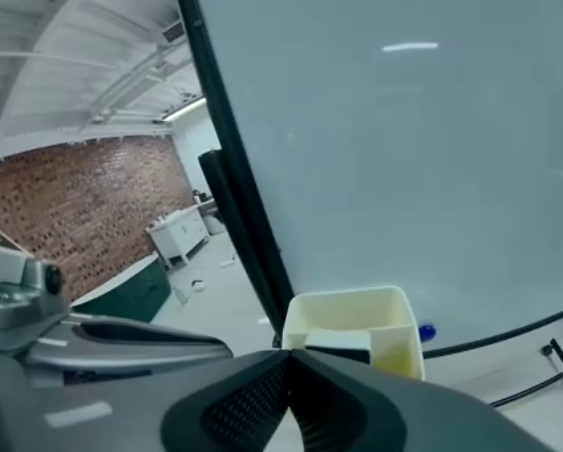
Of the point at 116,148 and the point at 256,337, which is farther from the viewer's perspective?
the point at 116,148

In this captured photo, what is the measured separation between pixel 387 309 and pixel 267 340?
1380mm

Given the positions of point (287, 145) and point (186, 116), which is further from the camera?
point (186, 116)

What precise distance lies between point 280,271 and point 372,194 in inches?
4.42

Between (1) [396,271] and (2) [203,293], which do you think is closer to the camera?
(1) [396,271]

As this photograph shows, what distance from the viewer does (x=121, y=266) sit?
2.30 metres

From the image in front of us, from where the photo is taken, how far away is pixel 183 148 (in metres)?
3.62

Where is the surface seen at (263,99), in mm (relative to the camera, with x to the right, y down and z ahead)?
(-14, -97, 142)

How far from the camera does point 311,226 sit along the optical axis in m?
0.18

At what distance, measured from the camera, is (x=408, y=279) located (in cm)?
17.6

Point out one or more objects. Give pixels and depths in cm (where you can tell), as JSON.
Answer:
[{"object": "box", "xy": [395, 315], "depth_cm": 17.7}, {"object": "eraser", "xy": [337, 347]}]

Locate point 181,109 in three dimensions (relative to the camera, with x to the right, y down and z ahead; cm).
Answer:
(-178.2, -211.0, 321.1)

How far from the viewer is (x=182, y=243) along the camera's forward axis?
3.07m

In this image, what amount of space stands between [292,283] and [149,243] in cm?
337.1

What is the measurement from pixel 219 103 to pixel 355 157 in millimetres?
113

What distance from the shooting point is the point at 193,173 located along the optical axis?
12.318ft

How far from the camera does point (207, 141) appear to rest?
139.29 inches

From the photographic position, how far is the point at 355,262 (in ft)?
0.59
